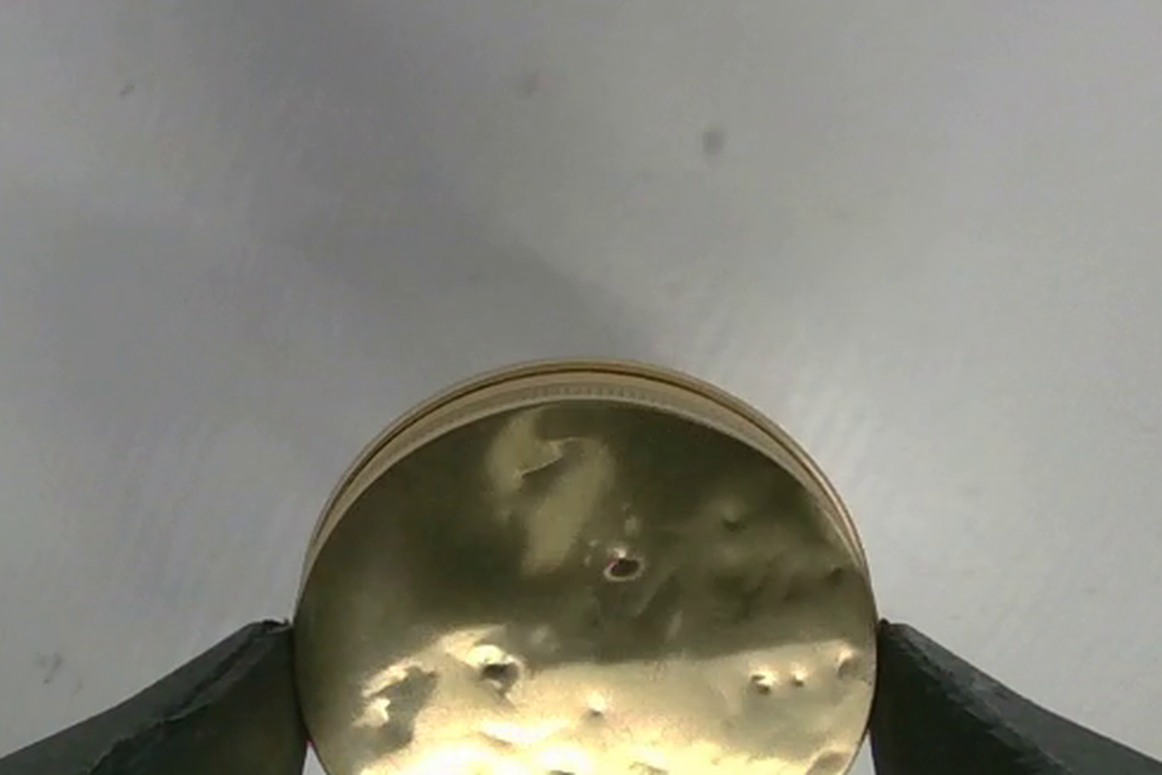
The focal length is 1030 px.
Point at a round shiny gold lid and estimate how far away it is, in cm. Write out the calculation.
Location: (584, 610)
Endpoints: (296, 636), (872, 636)
Size in the image = 872 - 296 = 576 px
Real size: about 7.6 cm
Depth = focal length * real size / size in the image = 1030 * 7.6 / 576 = 13.6 cm
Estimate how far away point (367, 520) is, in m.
0.128
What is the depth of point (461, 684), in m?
0.134
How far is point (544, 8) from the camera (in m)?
0.184
